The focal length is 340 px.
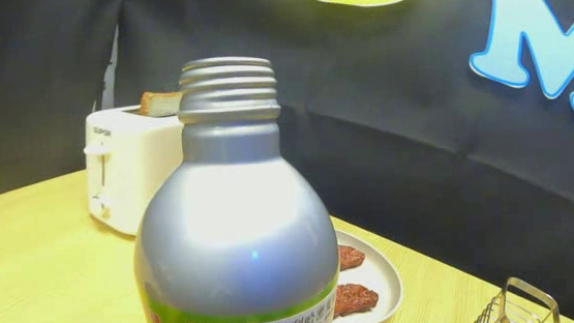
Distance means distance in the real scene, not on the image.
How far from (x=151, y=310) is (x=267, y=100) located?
0.235 feet

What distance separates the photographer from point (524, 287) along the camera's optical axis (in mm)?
251

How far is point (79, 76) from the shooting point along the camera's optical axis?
0.799 metres

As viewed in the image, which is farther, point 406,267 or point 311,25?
point 311,25

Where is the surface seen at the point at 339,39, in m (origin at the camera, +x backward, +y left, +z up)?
(-0.599, -0.103, 0.267)

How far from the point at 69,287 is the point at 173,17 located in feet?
2.645

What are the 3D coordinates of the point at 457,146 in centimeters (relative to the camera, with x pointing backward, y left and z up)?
(-51.0, -27.9, 4.2)

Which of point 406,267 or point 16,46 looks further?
point 16,46

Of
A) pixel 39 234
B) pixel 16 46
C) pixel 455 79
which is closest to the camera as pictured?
pixel 39 234

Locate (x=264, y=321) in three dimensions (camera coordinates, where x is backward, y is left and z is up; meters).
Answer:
(-0.072, 0.005, -0.043)

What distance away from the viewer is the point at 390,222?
578 millimetres

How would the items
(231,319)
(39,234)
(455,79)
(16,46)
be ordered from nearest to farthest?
(231,319), (39,234), (455,79), (16,46)

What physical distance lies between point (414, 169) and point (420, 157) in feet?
0.082

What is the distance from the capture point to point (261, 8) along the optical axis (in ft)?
2.213

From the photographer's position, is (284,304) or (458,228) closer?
(284,304)

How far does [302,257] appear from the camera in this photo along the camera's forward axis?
78mm

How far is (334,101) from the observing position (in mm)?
621

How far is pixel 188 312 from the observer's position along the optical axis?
0.070m

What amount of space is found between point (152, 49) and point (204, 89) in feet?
3.026

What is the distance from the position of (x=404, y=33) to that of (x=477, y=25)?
5.34 inches

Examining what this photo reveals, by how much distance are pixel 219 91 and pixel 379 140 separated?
0.530 metres

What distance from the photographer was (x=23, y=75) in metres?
0.644

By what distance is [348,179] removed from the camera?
618 millimetres
